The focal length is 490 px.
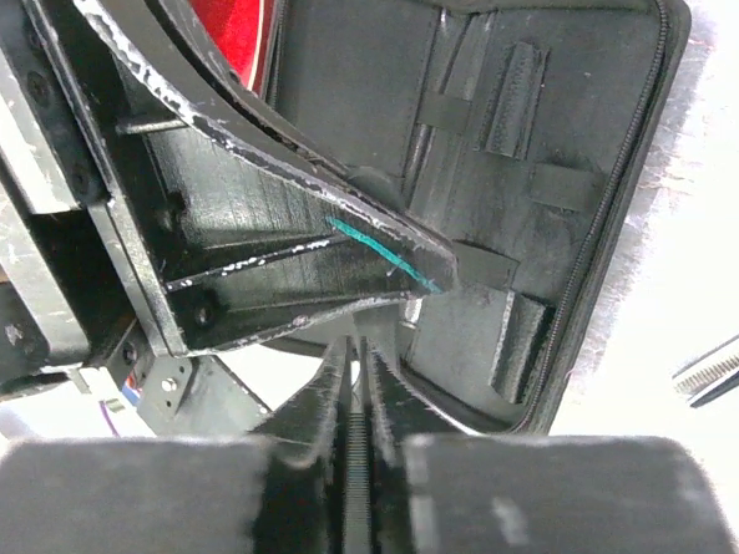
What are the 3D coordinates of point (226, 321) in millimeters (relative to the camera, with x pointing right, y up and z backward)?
(-41, -13, -140)

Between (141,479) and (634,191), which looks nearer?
(141,479)

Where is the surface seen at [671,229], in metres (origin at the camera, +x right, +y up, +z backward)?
(0.142, 0.022, -0.229)

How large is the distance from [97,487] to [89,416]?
0.572 metres

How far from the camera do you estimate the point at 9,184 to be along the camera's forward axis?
3.74 inches

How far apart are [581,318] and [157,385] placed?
362 mm

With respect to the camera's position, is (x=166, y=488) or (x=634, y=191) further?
(x=634, y=191)

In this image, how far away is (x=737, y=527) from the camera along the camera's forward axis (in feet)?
0.746

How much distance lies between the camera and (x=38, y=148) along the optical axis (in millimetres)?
92

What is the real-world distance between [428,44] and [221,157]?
191 mm

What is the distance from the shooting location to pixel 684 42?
19.9cm

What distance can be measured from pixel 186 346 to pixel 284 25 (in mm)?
201

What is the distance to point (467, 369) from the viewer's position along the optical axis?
27.1 centimetres

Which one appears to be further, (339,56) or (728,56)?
(339,56)

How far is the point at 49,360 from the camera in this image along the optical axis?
0.114 meters

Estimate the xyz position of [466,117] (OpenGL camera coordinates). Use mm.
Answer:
(52, 86, -263)

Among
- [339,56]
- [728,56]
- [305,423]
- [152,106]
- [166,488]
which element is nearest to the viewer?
[166,488]

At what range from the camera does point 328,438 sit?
75 mm

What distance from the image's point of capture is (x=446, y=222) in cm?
27.6

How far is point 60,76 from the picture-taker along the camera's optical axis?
93 mm

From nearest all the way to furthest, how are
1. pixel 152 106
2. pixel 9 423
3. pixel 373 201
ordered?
pixel 152 106
pixel 373 201
pixel 9 423

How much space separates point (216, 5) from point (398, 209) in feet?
1.006

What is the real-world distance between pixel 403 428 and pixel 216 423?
36.6cm
